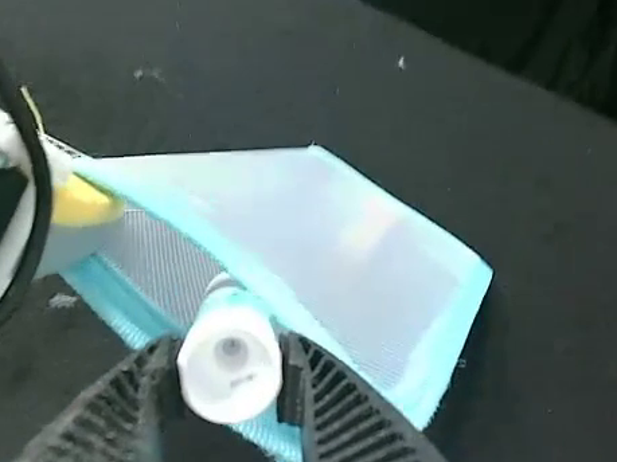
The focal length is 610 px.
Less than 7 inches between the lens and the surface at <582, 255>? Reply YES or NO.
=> NO
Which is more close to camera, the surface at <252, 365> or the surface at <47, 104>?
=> the surface at <252, 365>
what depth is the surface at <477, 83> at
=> approximately 16.2 inches
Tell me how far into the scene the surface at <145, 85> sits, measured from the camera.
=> approximately 14.5 inches
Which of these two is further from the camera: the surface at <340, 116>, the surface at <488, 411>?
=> the surface at <340, 116>
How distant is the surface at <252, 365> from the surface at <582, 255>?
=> approximately 10.7 inches
